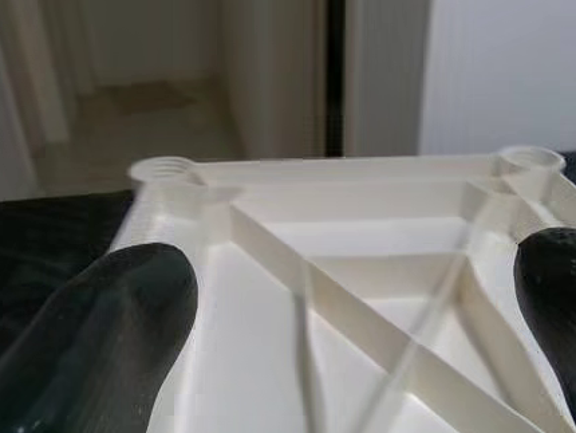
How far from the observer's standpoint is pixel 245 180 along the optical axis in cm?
43.5

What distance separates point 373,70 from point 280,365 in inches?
18.27

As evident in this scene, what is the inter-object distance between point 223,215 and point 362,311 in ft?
0.55

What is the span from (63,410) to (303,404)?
23.9 centimetres

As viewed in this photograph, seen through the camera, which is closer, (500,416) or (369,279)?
(500,416)

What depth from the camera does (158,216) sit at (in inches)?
17.08

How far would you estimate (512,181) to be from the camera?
446mm

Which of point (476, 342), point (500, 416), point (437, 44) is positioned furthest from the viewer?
point (437, 44)

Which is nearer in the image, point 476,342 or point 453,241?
point 476,342

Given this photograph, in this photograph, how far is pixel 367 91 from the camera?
69.9 cm

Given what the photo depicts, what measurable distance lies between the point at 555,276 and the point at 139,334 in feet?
0.21

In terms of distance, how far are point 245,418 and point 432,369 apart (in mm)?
98

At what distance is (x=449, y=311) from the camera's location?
1.096ft

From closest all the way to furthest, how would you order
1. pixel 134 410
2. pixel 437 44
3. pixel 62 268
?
pixel 134 410
pixel 62 268
pixel 437 44

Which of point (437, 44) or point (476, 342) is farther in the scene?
point (437, 44)

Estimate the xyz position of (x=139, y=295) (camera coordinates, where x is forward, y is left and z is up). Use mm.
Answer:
(80, 22, -12)

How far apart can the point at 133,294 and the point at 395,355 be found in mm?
235

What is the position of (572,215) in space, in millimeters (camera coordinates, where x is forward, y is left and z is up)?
(403, -217, 1)

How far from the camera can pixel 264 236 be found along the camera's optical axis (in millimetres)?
394

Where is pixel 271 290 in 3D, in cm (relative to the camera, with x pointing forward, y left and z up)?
(37.2, 1.1, -5.1)

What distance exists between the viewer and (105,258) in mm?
89

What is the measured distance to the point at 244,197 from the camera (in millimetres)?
443

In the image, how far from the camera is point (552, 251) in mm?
89
